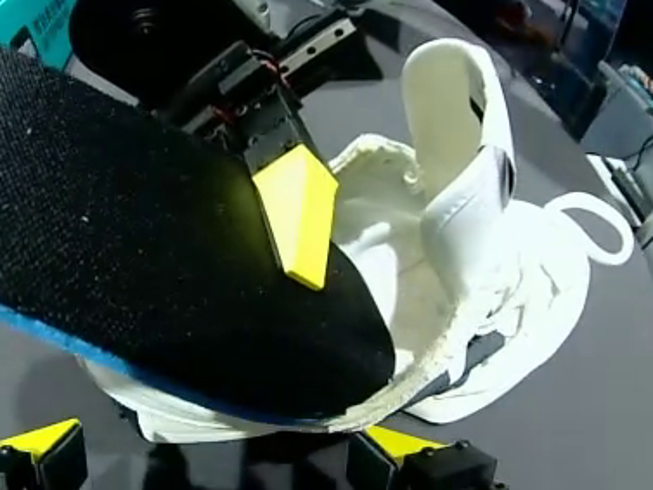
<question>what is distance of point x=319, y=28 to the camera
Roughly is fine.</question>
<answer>about 14 centimetres</answer>
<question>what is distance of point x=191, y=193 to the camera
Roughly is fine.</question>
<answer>about 9 centimetres</answer>
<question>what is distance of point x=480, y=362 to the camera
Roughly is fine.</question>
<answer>about 16 centimetres</answer>
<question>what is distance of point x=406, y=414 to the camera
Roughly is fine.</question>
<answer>about 18 centimetres</answer>
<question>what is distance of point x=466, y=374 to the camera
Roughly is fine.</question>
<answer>about 16 centimetres</answer>
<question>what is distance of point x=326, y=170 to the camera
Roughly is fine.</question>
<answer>about 12 centimetres</answer>
